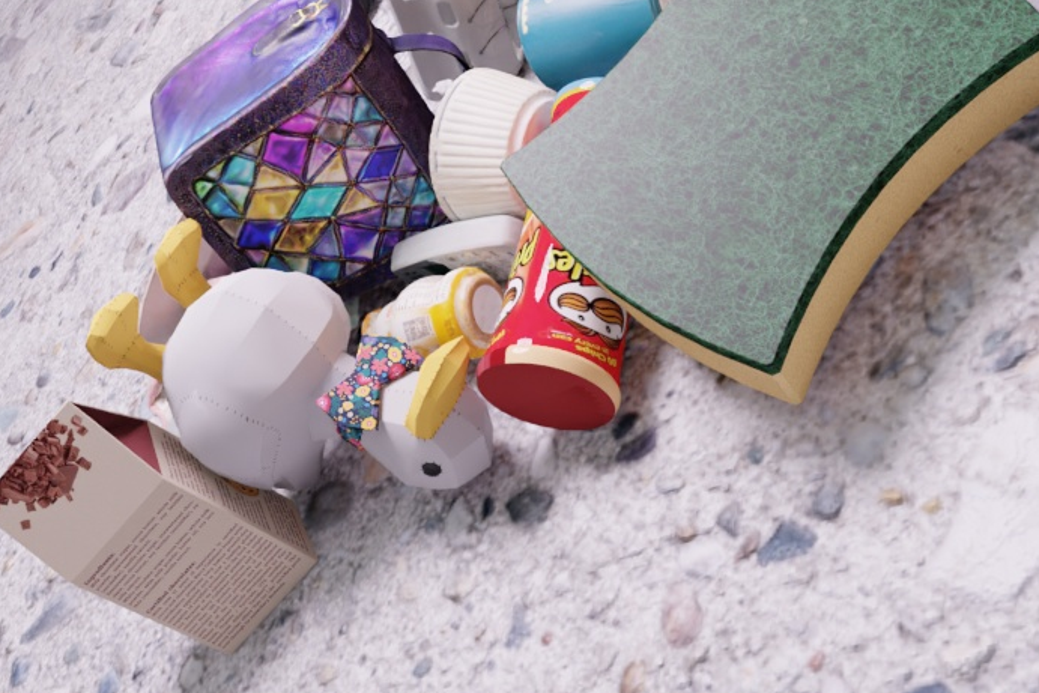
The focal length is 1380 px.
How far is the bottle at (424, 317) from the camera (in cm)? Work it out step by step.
Opposite edges: (365, 318), (498, 319)
Real span across the view ≈ 9.2 cm
Apparent span = √((498 − 365)² + (319 − 318)²) = 133 px
Distance from the camera = focal length × real span / apparent span = 1380 × 9.2 / 133 = 95.5 cm
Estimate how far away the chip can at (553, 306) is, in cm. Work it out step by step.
Opposite edges: (551, 230), (495, 407)
Real span across the view ≈ 11.6 cm
Apparent span = √((551 − 495)² + (407 − 230)²) = 186 px
Distance from the camera = focal length × real span / apparent span = 1380 × 11.6 / 186 = 86.1 cm
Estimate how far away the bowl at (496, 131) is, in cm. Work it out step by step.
Opposite edges: (486, 67), (486, 216)
Real span across the view ≈ 10.4 cm
Apparent span = 216 − 67 = 149 px
Distance from the camera = focal length × real span / apparent span = 1380 × 10.4 / 149 = 96.3 cm
